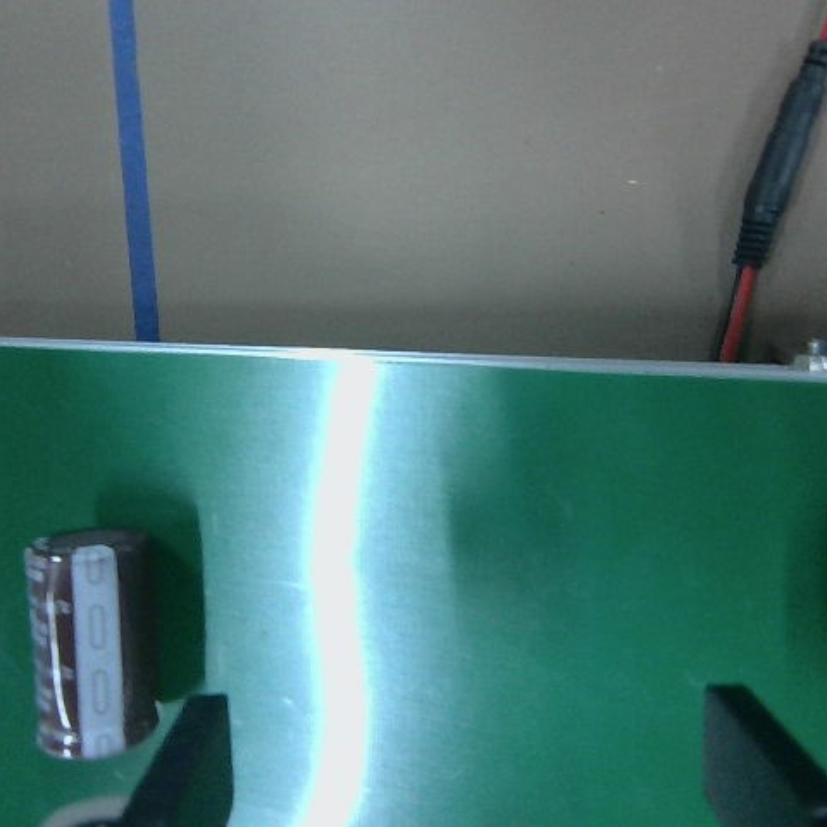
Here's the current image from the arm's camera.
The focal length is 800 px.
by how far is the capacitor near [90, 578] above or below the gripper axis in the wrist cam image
up: 1.4 cm

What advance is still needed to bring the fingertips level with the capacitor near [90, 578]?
4.0 cm

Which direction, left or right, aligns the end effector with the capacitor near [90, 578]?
left

